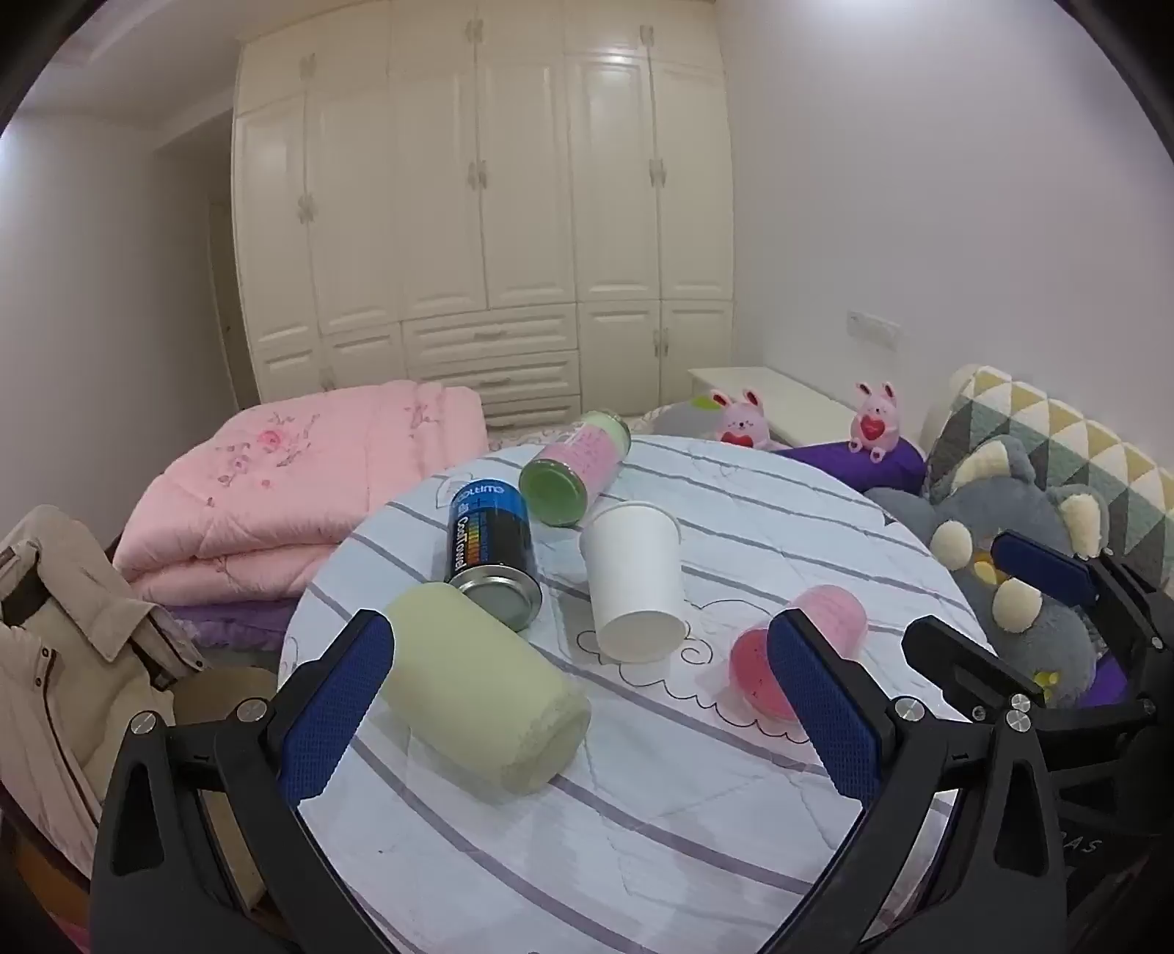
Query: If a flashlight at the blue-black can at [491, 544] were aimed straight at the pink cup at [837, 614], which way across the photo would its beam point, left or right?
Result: right
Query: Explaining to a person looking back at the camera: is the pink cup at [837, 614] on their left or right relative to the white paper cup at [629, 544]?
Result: left
